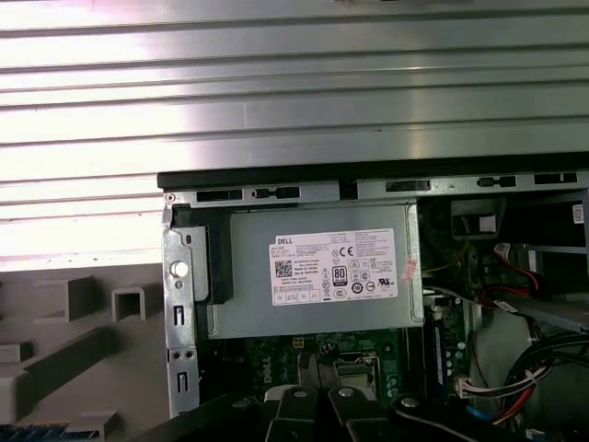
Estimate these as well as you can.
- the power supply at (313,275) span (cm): 11.0
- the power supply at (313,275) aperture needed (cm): 7.6
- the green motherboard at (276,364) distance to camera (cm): 36.0
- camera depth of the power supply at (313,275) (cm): 22.3
